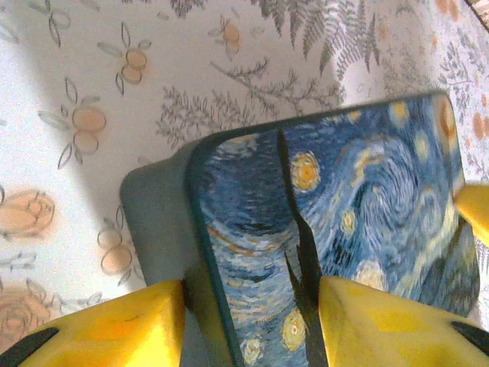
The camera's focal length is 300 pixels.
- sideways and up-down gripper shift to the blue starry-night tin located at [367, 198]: Right: 4.3 cm, up: 1.9 cm.
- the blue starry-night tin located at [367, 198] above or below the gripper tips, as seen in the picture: Above.
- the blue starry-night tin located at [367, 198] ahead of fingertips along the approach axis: 2.8 cm.
